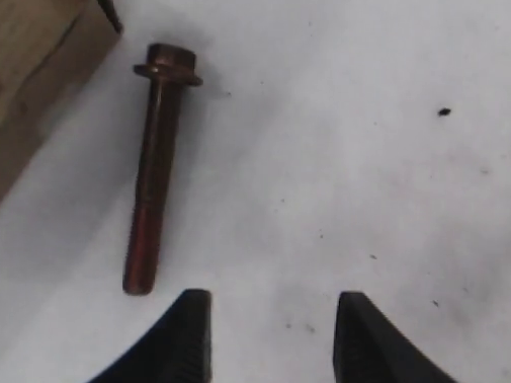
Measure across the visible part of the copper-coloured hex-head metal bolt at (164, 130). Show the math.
Physical size ≈ 6.7 cm
Edge pixels: (159, 251), (169, 45)
Size in the image = √((169 - 159)² + (251 - 45)²) = 206 px
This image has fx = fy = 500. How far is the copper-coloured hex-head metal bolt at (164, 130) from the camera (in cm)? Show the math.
Distance from the camera = focal length · physical size / size in the image = 500 · 6.7 / 206 = 16.3 cm
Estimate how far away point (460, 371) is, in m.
0.178
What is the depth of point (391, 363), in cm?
8.4
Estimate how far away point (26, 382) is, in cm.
16.4
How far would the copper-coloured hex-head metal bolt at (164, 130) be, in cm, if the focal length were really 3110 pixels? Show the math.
Distance from the camera = focal length · physical size / size in the image = 3110 · 6.7 / 206 = 101.2 cm
